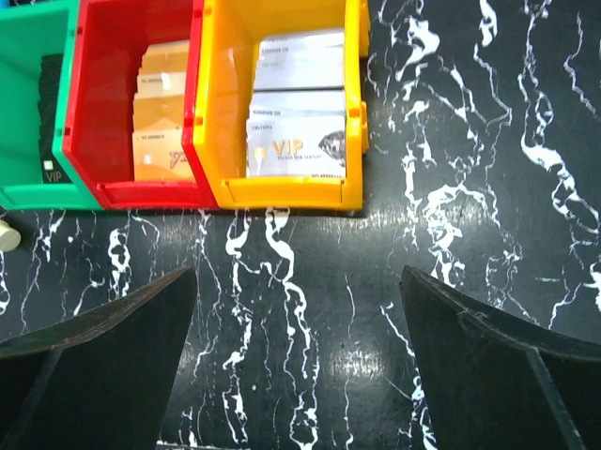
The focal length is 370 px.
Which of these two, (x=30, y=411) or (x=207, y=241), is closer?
(x=30, y=411)

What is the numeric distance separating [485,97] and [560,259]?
140mm

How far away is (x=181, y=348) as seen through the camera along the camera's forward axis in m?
0.134

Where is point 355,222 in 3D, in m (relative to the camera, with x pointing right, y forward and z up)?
(0.046, 0.313, 0.005)

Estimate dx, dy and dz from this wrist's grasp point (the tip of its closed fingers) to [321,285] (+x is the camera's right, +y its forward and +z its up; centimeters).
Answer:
(1.9, 16.5, -2.9)

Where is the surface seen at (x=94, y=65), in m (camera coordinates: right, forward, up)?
(-0.179, 0.316, 0.142)

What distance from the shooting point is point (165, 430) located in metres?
0.335

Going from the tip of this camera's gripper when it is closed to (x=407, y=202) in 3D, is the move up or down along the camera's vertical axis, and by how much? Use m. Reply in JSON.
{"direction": "up", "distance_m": 0.041}

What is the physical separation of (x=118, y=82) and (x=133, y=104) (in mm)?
23

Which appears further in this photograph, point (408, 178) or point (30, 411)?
point (408, 178)

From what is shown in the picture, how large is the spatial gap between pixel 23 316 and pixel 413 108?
446 mm

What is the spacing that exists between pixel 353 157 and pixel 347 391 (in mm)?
187

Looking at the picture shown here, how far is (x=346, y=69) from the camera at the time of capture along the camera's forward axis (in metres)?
0.249

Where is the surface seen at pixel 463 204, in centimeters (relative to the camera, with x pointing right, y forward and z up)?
(13.0, 29.3, 1.9)

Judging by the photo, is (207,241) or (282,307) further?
(207,241)

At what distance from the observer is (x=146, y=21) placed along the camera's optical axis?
330mm

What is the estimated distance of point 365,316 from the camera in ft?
0.992

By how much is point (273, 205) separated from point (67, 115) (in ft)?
0.614

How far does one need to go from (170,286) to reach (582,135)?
1.032 feet

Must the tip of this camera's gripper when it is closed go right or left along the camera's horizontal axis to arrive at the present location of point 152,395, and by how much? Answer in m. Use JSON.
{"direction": "left", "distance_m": 0.042}

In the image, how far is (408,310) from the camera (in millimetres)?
142

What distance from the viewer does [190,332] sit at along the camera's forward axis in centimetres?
34.0

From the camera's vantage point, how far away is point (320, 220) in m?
0.321

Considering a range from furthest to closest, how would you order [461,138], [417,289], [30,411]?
1. [461,138]
2. [417,289]
3. [30,411]

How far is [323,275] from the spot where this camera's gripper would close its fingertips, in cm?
16.8

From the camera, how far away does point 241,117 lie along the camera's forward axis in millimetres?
319

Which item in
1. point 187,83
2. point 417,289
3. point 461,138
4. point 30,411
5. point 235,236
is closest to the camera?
point 30,411
